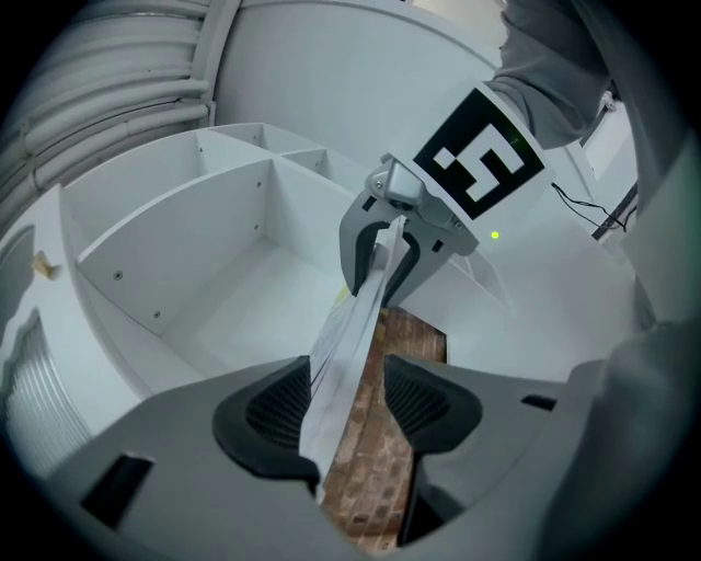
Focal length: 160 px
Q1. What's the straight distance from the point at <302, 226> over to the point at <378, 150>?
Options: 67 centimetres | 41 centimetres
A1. 67 centimetres

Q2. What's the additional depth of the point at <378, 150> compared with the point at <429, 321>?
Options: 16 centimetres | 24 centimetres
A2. 16 centimetres

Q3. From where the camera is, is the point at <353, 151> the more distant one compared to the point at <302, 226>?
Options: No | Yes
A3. Yes

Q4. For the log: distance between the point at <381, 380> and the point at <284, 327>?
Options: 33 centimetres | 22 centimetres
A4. 33 centimetres

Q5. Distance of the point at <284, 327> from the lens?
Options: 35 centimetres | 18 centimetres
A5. 35 centimetres

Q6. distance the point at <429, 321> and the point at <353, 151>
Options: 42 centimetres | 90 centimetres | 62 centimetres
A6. 90 centimetres

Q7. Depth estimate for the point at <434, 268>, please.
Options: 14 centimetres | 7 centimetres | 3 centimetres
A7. 14 centimetres

